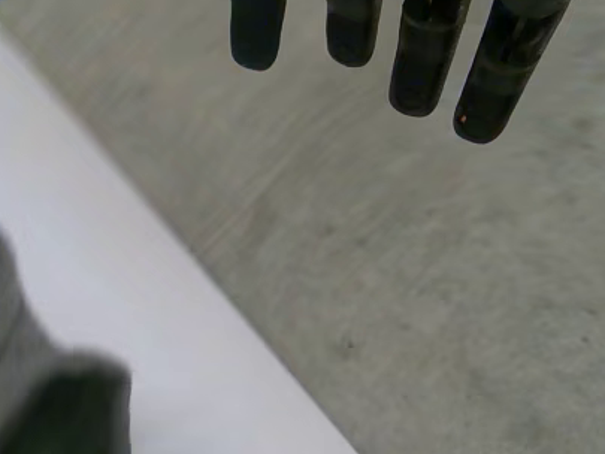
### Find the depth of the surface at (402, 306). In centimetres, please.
The surface at (402, 306) appears at a camera distance of 65.7 cm.

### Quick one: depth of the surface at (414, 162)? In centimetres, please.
Along the camera's viewing axis, the surface at (414, 162) is 65.6 cm out.

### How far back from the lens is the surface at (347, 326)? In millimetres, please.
Looking through the camera, the surface at (347, 326) is about 676 mm away.

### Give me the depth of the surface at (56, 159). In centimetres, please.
The surface at (56, 159) is at a depth of 67.3 cm.

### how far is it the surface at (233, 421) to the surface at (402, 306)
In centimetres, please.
The straight-line distance between the surface at (233, 421) and the surface at (402, 306) is 23.1 cm.

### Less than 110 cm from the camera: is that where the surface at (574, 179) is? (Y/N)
Y

